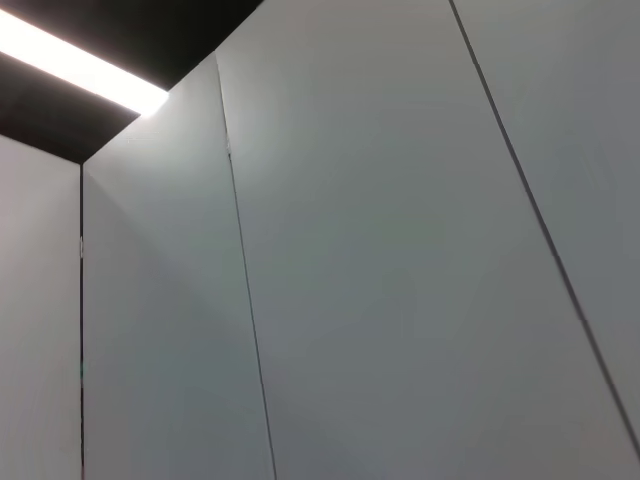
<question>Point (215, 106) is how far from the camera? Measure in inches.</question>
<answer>roughly 35.6 inches</answer>
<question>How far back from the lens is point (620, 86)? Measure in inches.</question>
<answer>roughly 19.4 inches</answer>
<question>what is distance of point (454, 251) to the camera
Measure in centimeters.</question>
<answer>roughly 57.4 centimeters</answer>
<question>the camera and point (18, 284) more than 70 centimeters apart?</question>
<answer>yes</answer>
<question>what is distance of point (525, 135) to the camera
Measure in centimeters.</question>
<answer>roughly 54.0 centimeters</answer>
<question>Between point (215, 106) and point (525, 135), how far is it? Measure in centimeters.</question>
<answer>roughly 51.1 centimeters</answer>
